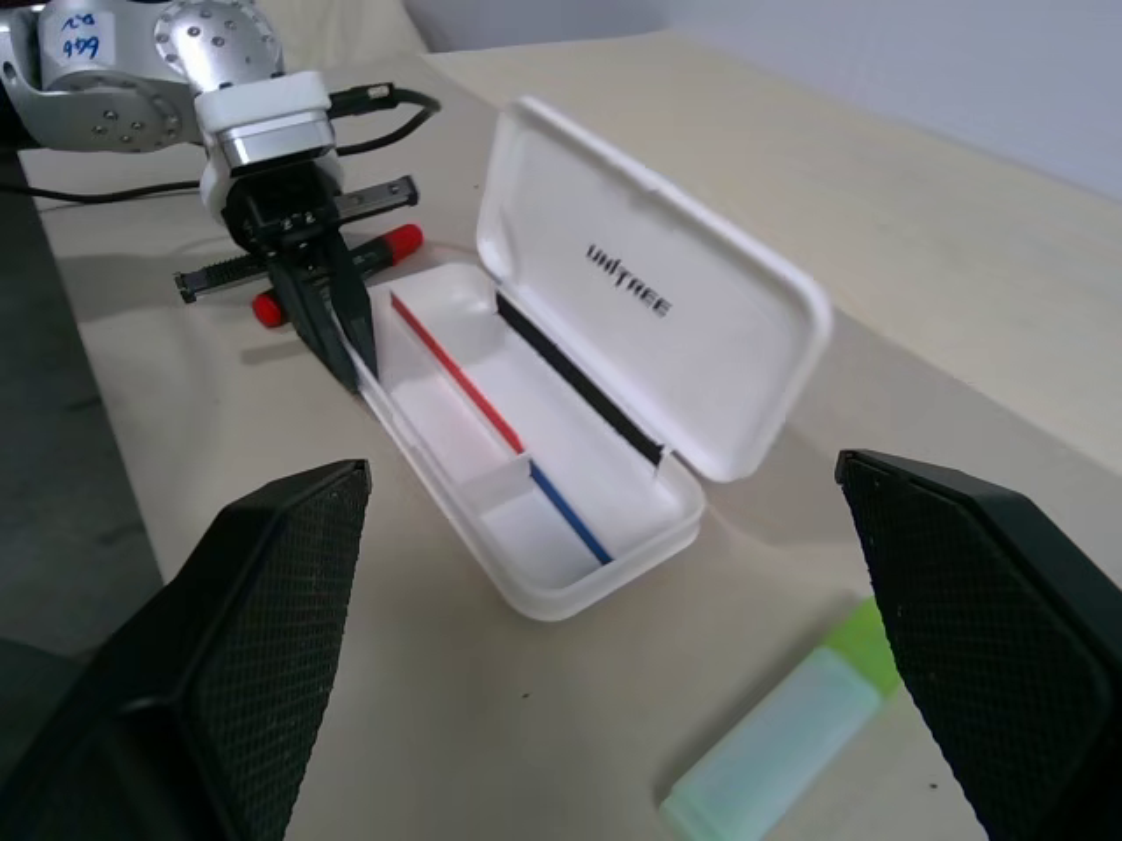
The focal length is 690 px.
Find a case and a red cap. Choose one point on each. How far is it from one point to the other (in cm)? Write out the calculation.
Case: at (633, 342), depth ≈ 29.8 cm
Red cap: at (267, 307), depth ≈ 33.6 cm
Offset across the image ≈ 17.6 cm
Depth offset = 33.6 - 29.8 = 3.8 cm
Total distance = √(offset across the image² + depth offset²) = √(17.6² + 3.8²) = 18.0 cm
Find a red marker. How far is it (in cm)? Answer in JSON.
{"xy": [383, 253], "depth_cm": 38.0}
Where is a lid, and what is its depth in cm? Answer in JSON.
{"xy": [684, 316], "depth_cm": 27.4}
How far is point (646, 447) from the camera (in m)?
0.286
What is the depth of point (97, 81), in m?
0.290
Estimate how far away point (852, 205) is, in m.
0.504
